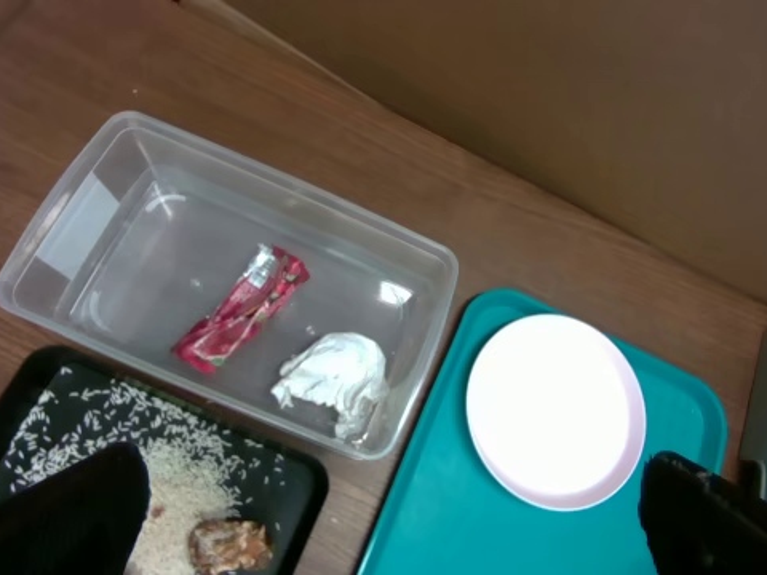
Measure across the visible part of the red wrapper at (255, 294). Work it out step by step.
Real size ≈ 13.0 cm
Edges: (194, 367), (289, 255)
Apparent size = sqrt((289 - 194)^2 + (367 - 255)^2) = 147 px
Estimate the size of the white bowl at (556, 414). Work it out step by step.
Real size ≈ 18.9 cm
Edges: (556, 315), (556, 510)
Apparent size = 510 - 315 = 195 px
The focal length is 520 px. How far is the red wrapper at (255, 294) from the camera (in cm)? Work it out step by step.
Depth = focal length * real size / apparent size = 520 * 13.0 / 147 = 46.0 cm
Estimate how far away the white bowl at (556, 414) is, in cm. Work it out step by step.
Depth = focal length * real size / apparent size = 520 * 18.9 / 195 = 50.4 cm
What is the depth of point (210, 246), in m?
0.509
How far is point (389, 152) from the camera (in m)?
0.580
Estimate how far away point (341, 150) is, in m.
0.570
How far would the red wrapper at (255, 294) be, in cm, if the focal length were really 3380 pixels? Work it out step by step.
Depth = focal length * real size / apparent size = 3380 * 13.0 / 147 = 298.9 cm
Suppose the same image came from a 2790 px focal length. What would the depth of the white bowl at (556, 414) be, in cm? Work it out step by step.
Depth = focal length * real size / apparent size = 2790 * 18.9 / 195 = 270.4 cm
